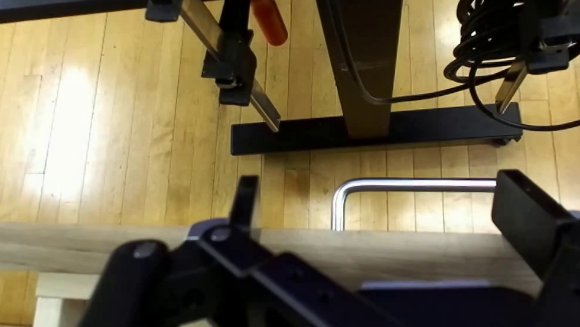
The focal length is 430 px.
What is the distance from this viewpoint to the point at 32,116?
1.103 meters

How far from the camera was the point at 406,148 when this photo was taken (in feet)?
2.976

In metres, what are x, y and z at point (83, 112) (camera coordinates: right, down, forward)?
(-0.514, -0.127, 1.080)

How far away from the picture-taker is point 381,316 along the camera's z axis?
0.259 ft

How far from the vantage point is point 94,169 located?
104.4 centimetres

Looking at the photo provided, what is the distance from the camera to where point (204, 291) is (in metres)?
0.118

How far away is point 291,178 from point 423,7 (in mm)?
489

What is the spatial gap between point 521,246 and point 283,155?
83.4cm

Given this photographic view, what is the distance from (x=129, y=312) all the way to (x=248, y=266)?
26 mm

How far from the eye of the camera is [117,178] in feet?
3.376

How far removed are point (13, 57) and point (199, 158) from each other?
2.007 feet

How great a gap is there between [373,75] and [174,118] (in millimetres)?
636

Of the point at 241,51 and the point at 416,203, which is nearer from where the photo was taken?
the point at 241,51

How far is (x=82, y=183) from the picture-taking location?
1.042 meters

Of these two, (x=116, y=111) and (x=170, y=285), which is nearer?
(x=170, y=285)

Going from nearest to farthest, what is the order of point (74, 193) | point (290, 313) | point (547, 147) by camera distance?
1. point (290, 313)
2. point (547, 147)
3. point (74, 193)

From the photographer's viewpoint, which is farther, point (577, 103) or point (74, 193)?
point (74, 193)

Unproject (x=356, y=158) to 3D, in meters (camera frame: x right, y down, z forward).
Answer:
(0.144, -0.012, 0.940)

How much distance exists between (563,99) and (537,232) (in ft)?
3.000

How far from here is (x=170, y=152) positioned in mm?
1018

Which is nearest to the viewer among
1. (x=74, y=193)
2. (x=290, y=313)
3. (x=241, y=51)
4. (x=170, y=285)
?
(x=290, y=313)

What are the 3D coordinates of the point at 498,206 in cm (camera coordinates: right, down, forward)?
(7.7, 1.6, 15.9)

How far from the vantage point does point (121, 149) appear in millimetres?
1042
